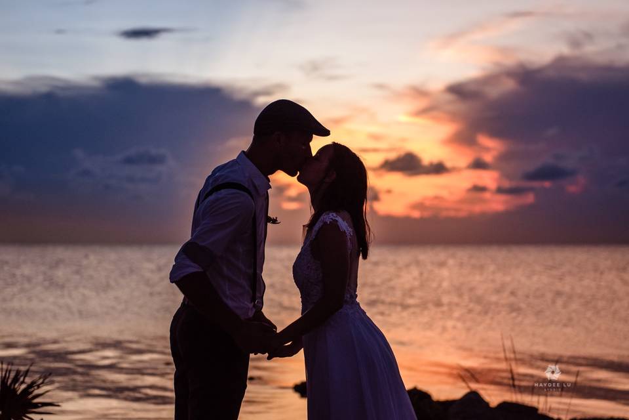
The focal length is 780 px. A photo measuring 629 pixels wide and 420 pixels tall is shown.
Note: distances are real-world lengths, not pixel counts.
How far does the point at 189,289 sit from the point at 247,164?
31.6 inches

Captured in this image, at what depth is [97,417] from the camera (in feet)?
41.5

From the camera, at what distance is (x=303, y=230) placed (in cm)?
525

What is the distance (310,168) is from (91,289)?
5788 centimetres

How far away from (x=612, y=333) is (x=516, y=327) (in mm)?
4141

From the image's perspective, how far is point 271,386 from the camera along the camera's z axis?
1534cm

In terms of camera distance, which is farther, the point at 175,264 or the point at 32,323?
the point at 32,323

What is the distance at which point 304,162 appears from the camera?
480 cm

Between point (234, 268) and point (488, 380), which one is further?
point (488, 380)

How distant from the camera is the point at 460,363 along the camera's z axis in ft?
69.4

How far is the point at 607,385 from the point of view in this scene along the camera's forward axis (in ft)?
56.5

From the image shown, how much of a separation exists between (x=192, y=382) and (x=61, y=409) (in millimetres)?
9640

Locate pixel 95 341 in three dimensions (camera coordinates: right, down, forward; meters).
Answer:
(-6.93, 4.16, 24.56)

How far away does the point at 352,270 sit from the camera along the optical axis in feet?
17.2

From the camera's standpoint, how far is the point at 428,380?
17.8 metres

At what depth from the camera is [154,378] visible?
54.9 ft

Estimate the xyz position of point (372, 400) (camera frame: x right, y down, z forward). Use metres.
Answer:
(0.38, 1.24, 5.03)

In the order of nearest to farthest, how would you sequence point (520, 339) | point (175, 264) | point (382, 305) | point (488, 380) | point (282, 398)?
point (175, 264), point (282, 398), point (488, 380), point (520, 339), point (382, 305)

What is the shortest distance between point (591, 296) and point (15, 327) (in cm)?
3957

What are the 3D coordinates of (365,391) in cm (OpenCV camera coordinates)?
(33, 117, 500)

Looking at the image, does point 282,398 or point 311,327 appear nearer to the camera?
point 311,327

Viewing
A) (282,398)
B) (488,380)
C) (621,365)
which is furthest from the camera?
(621,365)

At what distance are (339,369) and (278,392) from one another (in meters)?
9.98
